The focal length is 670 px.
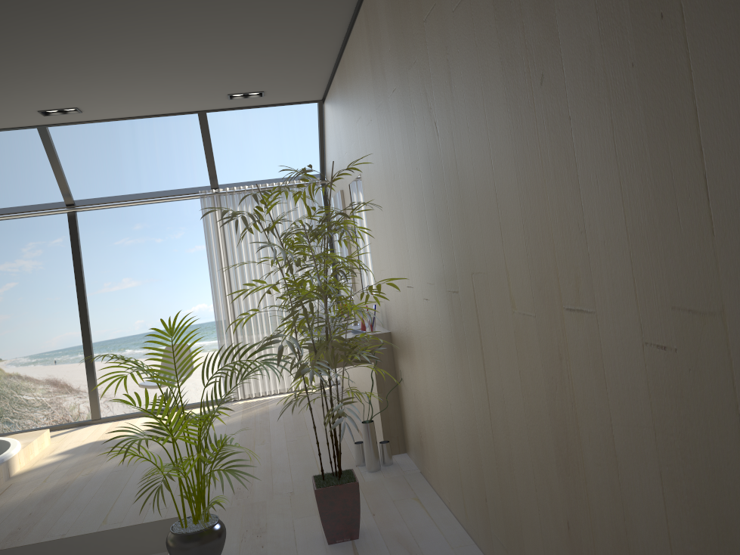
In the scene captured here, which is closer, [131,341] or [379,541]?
[379,541]

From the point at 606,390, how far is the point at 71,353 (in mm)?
16060

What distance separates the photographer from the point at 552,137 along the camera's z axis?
166 centimetres

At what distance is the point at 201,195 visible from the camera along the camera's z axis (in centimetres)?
649

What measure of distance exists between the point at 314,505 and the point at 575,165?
8.69 feet

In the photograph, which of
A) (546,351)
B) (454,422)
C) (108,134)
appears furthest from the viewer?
(108,134)

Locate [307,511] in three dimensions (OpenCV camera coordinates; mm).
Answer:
(-326, 1212, 3556)

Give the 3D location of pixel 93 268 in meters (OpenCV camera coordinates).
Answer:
(-6.58, -0.23, 15.93)

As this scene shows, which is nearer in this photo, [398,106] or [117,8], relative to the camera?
[398,106]

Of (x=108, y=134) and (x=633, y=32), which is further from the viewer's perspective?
(x=108, y=134)

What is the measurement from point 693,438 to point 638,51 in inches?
29.1

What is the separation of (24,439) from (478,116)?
5060 millimetres

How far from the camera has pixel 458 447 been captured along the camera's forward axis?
301 cm

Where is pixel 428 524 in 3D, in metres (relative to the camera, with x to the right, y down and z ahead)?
(0.27, 1.15, 3.20)

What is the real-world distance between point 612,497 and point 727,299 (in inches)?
28.0

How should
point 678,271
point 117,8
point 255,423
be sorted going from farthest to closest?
1. point 255,423
2. point 117,8
3. point 678,271

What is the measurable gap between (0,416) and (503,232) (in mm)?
15663

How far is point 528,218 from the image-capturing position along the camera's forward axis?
188 cm

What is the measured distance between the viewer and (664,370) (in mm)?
1341

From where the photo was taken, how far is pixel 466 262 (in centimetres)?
251

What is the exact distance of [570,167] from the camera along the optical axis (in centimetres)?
160

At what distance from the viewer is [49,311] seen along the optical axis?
15.5m

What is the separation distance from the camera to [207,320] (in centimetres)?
1668
